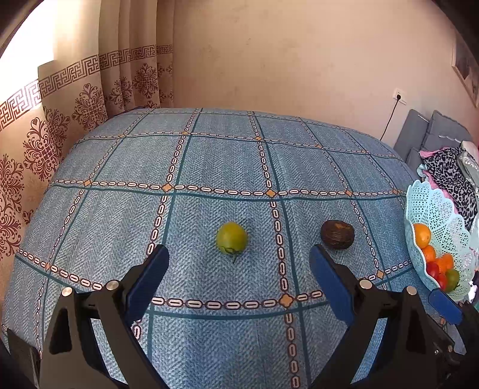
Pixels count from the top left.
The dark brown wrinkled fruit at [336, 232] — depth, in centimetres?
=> ~17.0 centimetres
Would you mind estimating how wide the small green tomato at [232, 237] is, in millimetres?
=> ~29 millimetres
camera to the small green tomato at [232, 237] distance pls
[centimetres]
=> ~15.7 centimetres
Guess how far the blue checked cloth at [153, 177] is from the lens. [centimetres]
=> ~22.2 centimetres
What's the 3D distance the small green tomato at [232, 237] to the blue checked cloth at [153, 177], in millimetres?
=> ~136 millimetres
